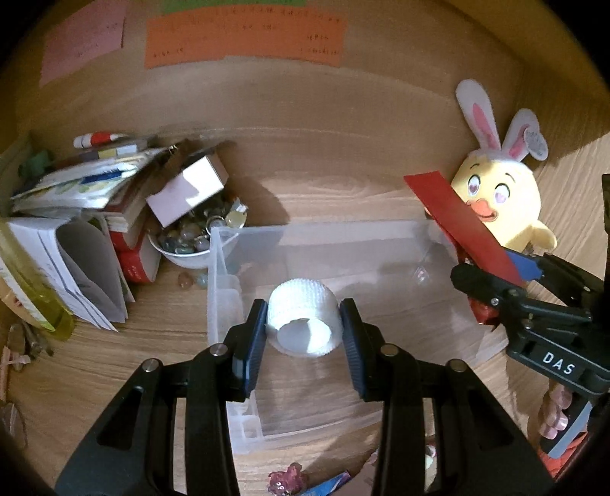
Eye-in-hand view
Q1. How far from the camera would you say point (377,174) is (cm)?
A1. 29.8 centimetres.

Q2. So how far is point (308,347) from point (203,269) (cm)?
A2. 16.2 centimetres.

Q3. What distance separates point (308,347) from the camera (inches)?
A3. 4.2 inches.

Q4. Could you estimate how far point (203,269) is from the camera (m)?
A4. 0.225 metres.

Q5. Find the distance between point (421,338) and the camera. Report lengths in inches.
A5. 8.3 inches.

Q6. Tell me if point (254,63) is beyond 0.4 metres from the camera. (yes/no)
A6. No.

